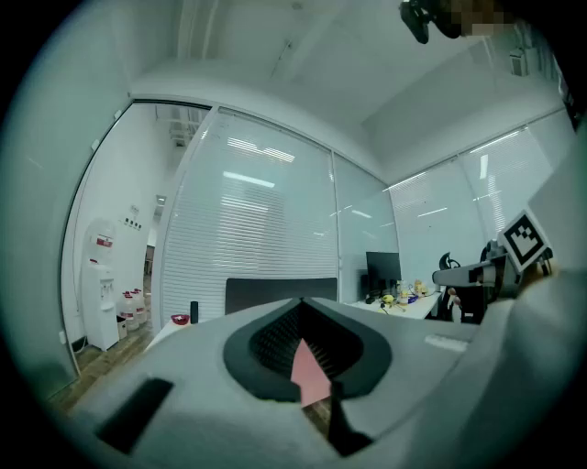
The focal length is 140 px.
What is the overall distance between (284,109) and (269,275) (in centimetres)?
167.9

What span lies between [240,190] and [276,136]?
2.207 ft

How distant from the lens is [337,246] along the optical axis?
3.827 ft

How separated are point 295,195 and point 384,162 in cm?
196.7

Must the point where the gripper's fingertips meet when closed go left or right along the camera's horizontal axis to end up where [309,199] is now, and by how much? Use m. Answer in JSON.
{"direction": "right", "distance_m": 0.099}

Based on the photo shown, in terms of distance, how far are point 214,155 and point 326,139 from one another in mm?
1237

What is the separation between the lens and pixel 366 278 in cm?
124.6

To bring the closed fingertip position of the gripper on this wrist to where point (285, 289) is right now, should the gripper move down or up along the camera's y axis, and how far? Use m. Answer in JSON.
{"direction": "down", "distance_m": 0.308}

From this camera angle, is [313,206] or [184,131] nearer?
[313,206]

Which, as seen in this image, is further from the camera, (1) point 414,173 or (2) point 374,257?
(1) point 414,173

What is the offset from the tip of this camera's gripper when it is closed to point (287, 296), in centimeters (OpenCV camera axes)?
(-6.6, 35.1, 72.4)

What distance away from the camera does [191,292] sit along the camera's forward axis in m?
0.614

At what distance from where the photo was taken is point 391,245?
164.5 cm

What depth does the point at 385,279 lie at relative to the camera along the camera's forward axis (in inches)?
45.73

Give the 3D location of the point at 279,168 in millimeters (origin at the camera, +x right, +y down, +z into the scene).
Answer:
(-140, -523, 1045)

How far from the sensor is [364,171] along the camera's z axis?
1684mm

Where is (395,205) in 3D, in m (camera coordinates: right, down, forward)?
(1.540, -0.428, 1.867)

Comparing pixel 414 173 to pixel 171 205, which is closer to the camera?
pixel 171 205

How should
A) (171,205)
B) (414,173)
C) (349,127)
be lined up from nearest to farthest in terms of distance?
(171,205), (414,173), (349,127)

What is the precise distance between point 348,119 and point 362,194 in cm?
149.4

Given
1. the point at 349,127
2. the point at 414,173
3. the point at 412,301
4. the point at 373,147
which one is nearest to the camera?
the point at 412,301

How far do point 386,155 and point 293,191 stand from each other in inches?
80.93

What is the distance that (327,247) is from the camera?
3.645ft

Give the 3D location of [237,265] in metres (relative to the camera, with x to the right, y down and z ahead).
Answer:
(-0.350, 0.190, 0.766)

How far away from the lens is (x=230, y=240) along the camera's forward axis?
777mm

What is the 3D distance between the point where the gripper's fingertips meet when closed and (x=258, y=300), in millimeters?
759

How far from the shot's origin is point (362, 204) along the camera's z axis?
147.8cm
